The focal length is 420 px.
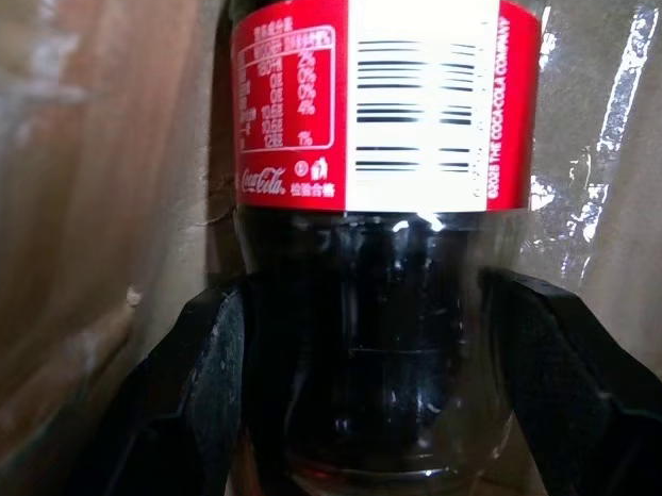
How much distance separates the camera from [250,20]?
0.073 metres

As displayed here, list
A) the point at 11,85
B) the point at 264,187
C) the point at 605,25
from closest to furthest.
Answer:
the point at 11,85
the point at 264,187
the point at 605,25

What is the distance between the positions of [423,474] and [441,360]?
0.022 meters

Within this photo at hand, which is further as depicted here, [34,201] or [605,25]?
[605,25]

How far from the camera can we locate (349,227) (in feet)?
0.236

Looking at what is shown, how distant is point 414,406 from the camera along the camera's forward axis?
0.082 meters

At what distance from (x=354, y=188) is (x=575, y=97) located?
84mm

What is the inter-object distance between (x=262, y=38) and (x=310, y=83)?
0.012 metres

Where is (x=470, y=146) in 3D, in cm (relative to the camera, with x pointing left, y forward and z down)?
(-2.4, 7.1, -1.7)

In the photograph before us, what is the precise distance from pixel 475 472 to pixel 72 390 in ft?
0.254

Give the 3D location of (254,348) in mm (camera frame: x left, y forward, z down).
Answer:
(16, 88, 21)

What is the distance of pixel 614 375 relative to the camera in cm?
6.3

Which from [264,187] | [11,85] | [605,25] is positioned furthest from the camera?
[605,25]

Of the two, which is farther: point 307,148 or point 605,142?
point 605,142

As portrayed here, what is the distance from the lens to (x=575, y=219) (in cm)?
12.0

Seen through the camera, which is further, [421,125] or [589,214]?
[589,214]

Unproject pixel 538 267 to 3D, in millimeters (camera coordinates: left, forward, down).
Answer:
(-59, 121, 6)

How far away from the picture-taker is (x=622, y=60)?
0.377 feet

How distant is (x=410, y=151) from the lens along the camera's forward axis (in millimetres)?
69

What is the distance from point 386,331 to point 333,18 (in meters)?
0.054

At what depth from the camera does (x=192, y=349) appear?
6.8cm

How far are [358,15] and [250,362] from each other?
0.068m

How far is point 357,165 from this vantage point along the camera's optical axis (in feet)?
0.227
